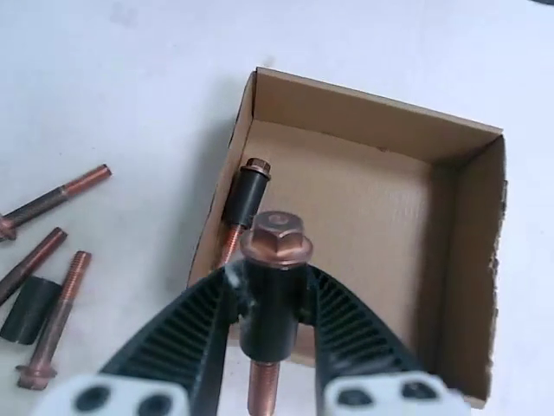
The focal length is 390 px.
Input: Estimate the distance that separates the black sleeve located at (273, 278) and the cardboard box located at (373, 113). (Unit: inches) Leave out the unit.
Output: 6.3
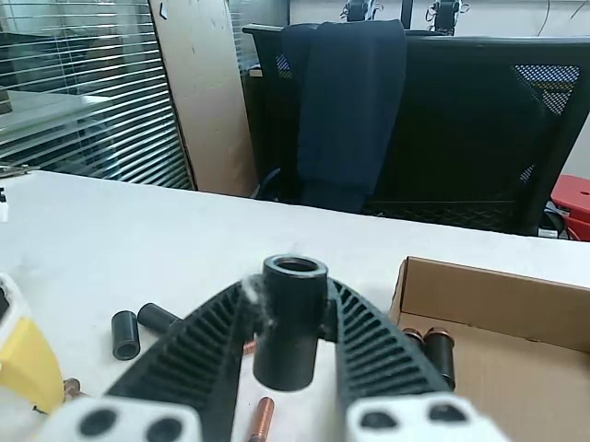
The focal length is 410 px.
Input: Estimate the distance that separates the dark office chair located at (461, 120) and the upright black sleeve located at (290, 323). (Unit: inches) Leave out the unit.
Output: 18.8
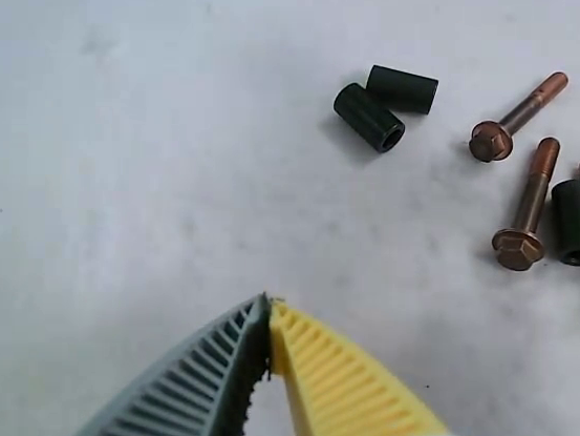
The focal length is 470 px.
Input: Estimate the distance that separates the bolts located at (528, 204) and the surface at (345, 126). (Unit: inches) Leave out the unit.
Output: 3.5
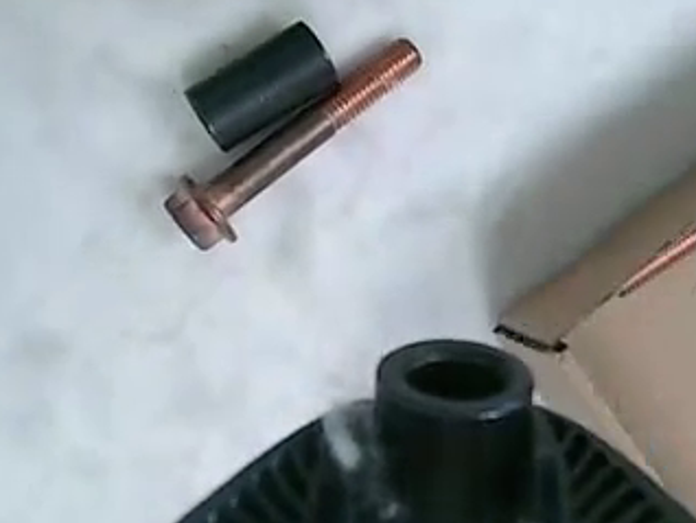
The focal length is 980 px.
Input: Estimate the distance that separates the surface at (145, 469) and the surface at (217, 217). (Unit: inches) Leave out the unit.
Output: 2.6
